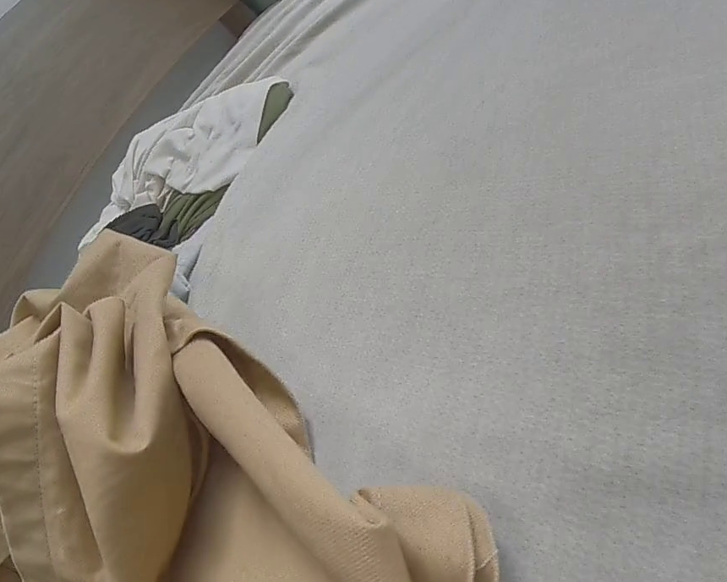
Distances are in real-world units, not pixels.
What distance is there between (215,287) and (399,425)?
20.1 cm

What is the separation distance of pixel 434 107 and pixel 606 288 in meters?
0.157

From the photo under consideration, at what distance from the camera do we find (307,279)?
0.717 feet

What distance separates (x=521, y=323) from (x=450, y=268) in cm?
4.0

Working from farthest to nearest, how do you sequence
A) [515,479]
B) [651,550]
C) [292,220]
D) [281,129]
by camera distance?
[281,129] > [292,220] > [515,479] > [651,550]

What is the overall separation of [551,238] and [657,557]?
0.322 feet

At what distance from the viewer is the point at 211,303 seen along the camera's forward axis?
28.7 centimetres

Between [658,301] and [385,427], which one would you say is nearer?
[658,301]

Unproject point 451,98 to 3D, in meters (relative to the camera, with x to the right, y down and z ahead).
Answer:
(0.043, -0.102, 0.226)

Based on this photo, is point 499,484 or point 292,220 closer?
point 499,484

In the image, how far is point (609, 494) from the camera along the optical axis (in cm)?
8.0

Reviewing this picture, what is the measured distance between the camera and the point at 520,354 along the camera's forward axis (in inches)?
4.65

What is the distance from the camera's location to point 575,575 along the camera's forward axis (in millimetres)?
74

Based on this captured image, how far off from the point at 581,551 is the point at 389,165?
0.195m

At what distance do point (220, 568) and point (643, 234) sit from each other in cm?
17.3

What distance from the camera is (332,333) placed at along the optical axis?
0.182m

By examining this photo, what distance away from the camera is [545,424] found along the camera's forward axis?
10.1 centimetres

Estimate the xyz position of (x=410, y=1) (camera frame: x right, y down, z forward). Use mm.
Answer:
(34, -266, 379)

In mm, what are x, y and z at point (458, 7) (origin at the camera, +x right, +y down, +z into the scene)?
(61, -210, 300)

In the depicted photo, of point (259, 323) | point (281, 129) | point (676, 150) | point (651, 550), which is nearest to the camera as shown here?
point (651, 550)

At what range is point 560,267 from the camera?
0.125m

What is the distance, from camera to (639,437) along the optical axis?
0.083 m

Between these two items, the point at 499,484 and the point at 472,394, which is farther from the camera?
the point at 472,394
